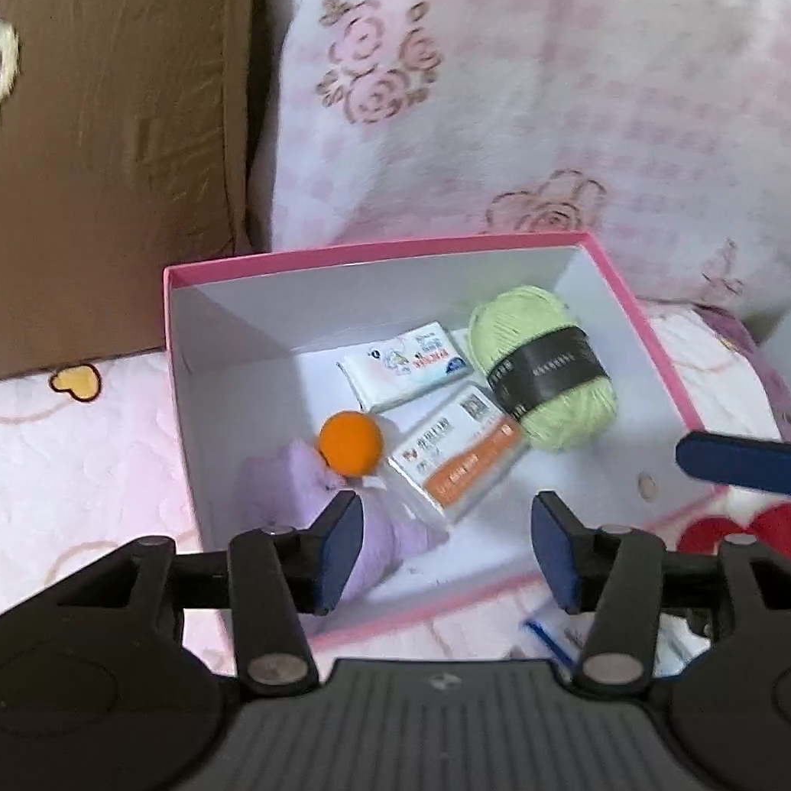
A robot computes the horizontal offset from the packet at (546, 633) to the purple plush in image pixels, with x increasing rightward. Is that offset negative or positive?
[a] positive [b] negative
[b]
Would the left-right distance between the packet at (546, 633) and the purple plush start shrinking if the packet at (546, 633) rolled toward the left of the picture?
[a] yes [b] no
[a]
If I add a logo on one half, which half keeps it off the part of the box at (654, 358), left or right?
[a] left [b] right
[a]
